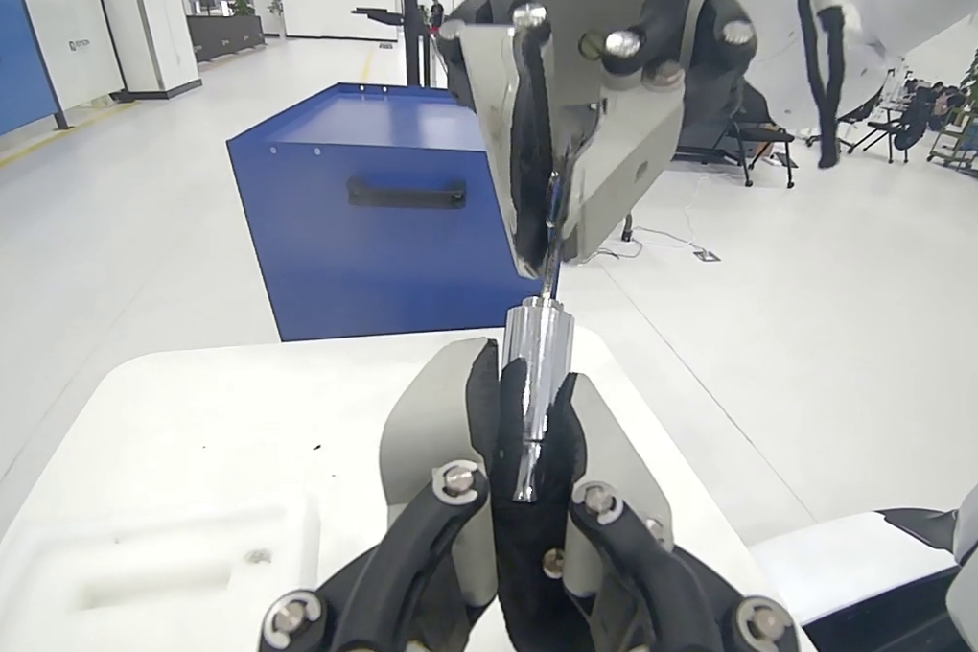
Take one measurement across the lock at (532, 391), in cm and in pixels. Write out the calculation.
Physical size ≈ 5.2 cm
Edges: (523, 501), (541, 294)
Apparent size = √((541 − 523)² + (501 − 294)²) = 208 px
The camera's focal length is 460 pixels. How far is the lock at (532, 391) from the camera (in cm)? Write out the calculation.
Distance = focal length × physical size ÷ apparent size = 460 × 5.2 ÷ 208 = 11.5 cm
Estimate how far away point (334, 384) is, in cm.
51.9
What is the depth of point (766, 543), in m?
0.718
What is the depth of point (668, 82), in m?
0.111
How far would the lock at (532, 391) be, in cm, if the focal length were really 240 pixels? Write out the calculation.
Distance = focal length × physical size ÷ apparent size = 240 × 5.2 ÷ 208 = 6.0 cm
